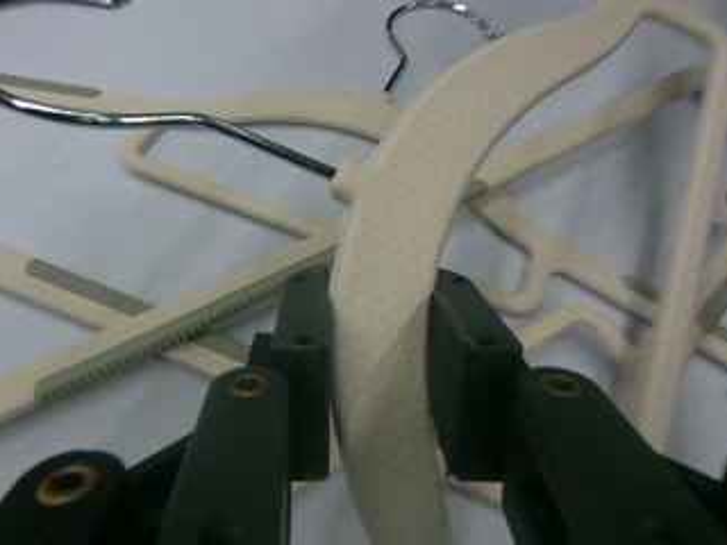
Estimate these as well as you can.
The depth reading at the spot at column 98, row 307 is 5.7 inches.
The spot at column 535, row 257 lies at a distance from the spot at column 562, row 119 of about 2.9 inches.
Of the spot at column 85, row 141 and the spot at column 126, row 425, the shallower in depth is the spot at column 126, row 425.
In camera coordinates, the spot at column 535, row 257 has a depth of 6.7 inches.
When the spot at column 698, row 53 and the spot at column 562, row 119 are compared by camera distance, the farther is the spot at column 698, row 53.
